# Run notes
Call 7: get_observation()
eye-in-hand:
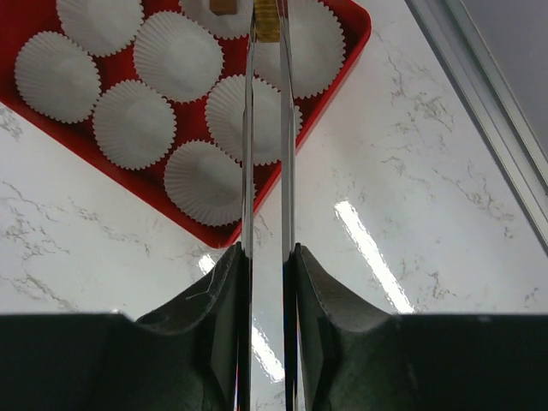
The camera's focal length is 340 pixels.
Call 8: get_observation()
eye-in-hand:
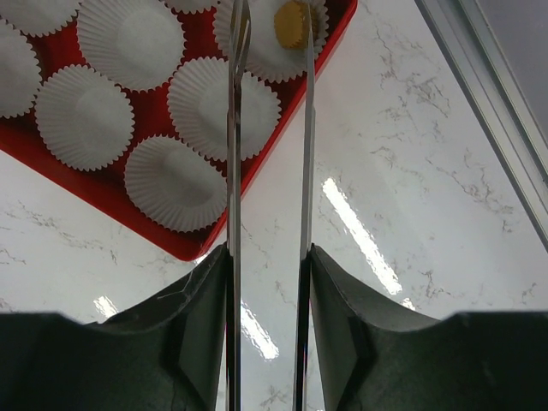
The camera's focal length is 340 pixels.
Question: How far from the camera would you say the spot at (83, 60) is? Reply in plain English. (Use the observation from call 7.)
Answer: The depth is 0.281m.

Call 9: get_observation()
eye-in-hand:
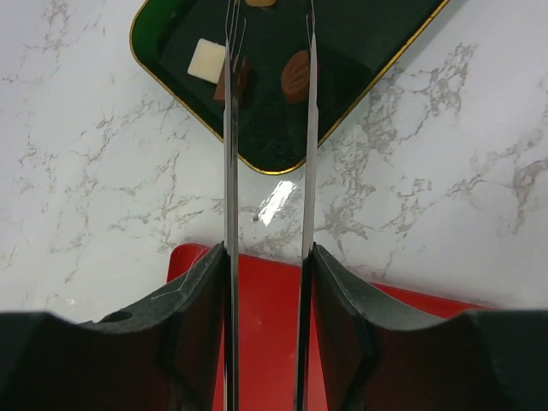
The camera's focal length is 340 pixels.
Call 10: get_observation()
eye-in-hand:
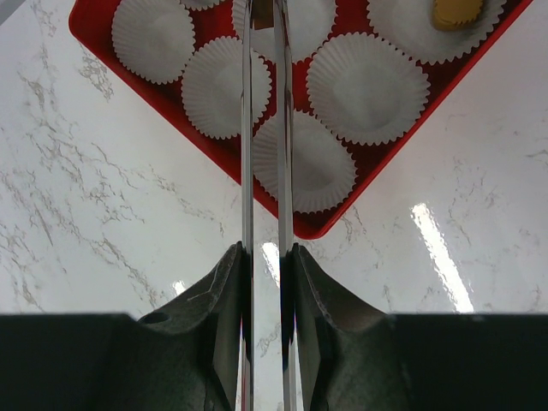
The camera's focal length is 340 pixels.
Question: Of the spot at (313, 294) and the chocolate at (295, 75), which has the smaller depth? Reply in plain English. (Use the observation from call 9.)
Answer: Pretty sure it's the spot at (313, 294).

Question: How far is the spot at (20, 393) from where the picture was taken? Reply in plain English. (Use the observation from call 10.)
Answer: 0.030m or so.

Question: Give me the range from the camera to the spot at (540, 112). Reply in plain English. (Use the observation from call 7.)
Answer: Maybe 0.266m.

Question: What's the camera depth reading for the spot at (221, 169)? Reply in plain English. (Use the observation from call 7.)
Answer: Maybe 0.287m.

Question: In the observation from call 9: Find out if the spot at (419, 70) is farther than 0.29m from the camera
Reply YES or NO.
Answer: NO

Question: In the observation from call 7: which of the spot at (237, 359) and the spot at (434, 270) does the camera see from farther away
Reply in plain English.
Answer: The more distant is the spot at (434, 270).

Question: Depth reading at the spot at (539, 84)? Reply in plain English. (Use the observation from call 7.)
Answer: Roughly 0.260m from the viewpoint.

